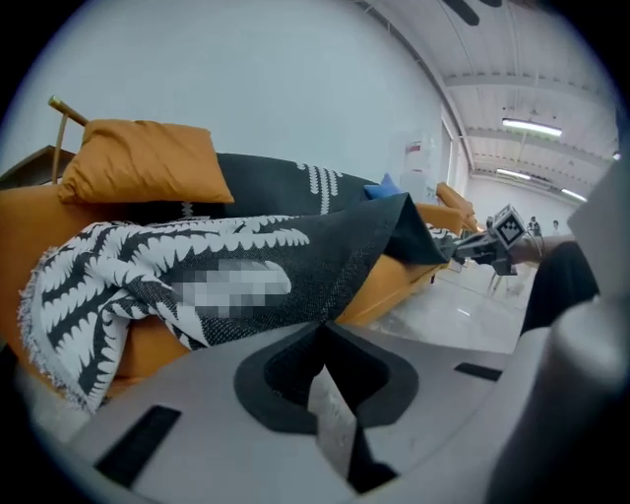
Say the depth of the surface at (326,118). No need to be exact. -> Roughly 0.73 metres
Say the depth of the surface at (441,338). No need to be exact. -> Roughly 0.48 metres
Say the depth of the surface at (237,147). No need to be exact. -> Roughly 0.57 metres
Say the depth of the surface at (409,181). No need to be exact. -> Roughly 1.23 metres
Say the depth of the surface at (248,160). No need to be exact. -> Roughly 0.57 metres
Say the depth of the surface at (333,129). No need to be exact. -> Roughly 0.78 metres
